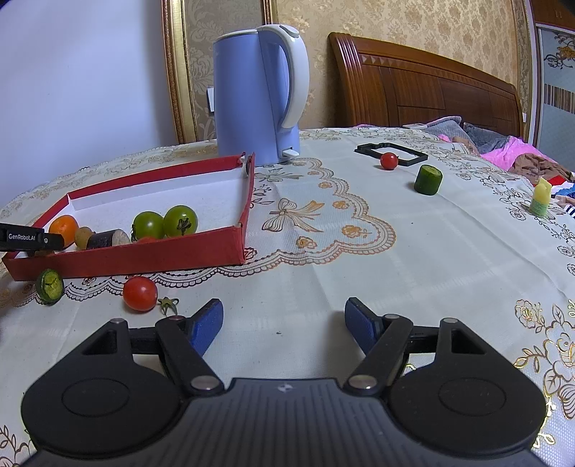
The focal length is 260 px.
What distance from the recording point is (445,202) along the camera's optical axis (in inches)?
11.15

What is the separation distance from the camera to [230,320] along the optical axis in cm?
16.5

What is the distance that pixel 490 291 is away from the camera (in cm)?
15.9

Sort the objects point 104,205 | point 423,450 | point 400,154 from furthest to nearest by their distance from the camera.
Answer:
point 400,154 → point 104,205 → point 423,450

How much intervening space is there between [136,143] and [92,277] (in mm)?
872

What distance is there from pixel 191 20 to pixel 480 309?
1055mm

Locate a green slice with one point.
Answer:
(50, 286)

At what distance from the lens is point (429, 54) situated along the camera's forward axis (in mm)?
986

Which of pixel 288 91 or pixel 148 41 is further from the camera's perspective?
pixel 148 41

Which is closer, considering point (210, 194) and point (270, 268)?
point (270, 268)

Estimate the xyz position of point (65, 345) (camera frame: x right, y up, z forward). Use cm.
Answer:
(-16.5, -8.0, 14.1)

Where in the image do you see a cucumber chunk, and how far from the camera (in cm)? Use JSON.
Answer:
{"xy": [428, 179], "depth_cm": 29.3}

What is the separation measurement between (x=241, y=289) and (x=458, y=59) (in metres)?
1.806

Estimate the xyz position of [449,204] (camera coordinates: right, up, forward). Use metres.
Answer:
(0.198, 0.043, 0.278)

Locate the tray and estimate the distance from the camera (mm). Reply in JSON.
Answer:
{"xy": [143, 259], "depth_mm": 197}

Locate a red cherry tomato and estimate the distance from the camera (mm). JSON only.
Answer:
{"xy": [140, 293], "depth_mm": 166}

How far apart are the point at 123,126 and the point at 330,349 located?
105.7 cm

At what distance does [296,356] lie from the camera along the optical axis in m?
0.140

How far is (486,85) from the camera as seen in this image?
1163 mm

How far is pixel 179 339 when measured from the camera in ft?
0.248

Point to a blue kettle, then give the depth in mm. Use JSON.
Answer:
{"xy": [251, 100], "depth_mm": 369}

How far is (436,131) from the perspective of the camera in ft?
3.244
